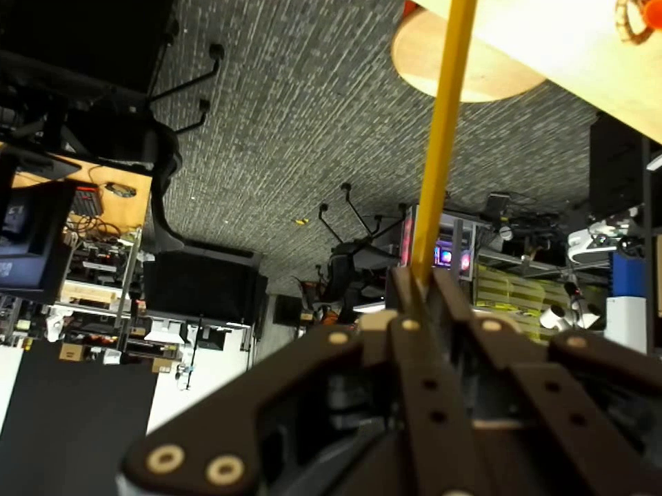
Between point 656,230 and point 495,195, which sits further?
point 495,195

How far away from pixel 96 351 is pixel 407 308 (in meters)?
7.189

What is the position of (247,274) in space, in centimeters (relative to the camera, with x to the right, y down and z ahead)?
(-95.1, 30.3, 578.7)

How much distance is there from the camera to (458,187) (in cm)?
339.8

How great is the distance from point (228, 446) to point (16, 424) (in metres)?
7.352

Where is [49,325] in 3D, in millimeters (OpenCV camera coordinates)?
(-3328, 920, 6000)

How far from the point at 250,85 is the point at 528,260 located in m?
2.770

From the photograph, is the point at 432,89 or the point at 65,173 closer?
the point at 432,89

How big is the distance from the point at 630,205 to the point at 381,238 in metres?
2.236

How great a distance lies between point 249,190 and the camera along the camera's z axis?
392.9 cm

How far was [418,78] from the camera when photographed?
1.080 meters

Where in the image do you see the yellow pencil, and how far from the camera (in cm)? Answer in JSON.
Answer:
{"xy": [443, 130], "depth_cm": 14.5}

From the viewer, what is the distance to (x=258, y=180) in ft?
12.156

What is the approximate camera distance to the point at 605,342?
12.0 cm

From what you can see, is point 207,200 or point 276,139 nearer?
point 276,139

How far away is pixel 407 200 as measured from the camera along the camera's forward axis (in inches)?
145.84

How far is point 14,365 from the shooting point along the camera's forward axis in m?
6.072

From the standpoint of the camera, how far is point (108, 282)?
520.5cm
